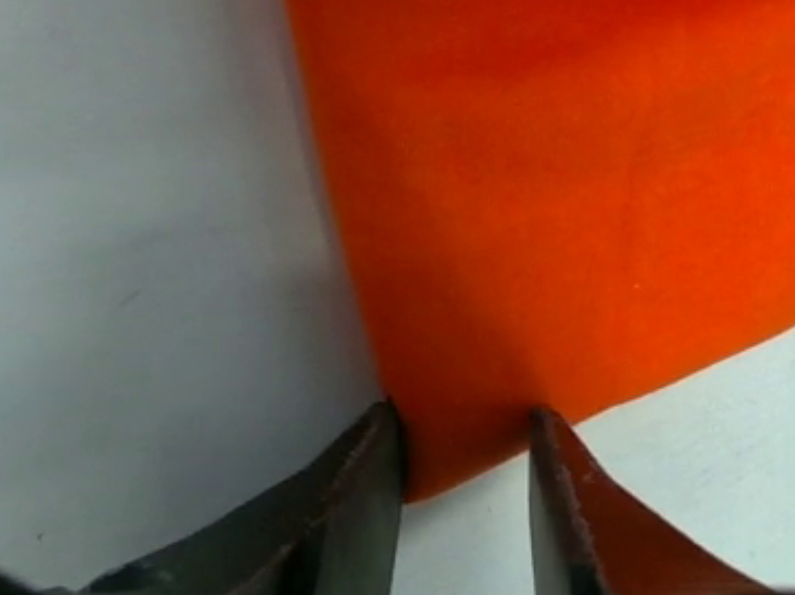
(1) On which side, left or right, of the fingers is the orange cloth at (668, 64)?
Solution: Should be right.
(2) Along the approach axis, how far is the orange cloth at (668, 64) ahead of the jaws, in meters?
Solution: The orange cloth at (668, 64) is 0.049m ahead.
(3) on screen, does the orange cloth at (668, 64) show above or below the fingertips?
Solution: In the image, the orange cloth at (668, 64) is above the fingertips.
